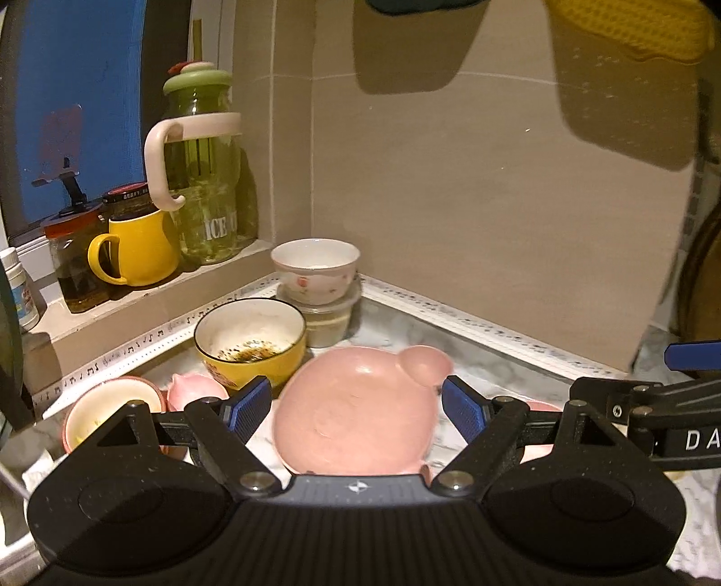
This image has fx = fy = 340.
Tell me how far into the scene the pink bear-shaped plastic plate sits, measured from the camera. (in cm) No need to be exact.
Answer: 36
How far back from the lens is the yellow bowl in cm? No need to be exact.
Answer: 43
